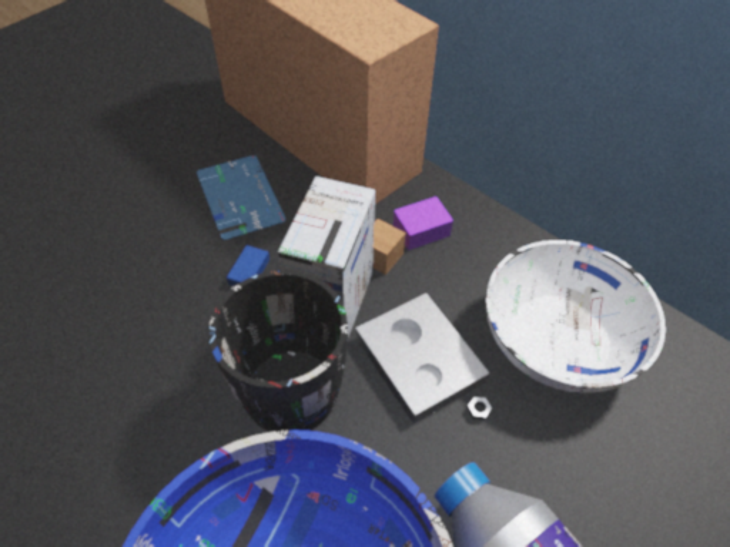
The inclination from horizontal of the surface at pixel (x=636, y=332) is 56 deg.
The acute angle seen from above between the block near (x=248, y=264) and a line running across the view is 70 deg.
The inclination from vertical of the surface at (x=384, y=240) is 90 deg.
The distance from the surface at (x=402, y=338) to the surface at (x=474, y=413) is 7 cm.
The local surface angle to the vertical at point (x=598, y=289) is 39 deg.
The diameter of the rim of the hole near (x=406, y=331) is 2 cm.
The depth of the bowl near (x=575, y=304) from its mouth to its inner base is 4 cm.
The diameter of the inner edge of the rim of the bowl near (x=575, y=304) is 11 cm.
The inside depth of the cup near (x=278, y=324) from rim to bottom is 8 cm.
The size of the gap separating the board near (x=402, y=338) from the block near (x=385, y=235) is 4 cm.
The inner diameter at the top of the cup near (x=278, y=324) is 7 cm.
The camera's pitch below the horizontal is 53 deg.
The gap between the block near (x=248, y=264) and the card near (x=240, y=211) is 2 cm.
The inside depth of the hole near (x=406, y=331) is 1 cm.
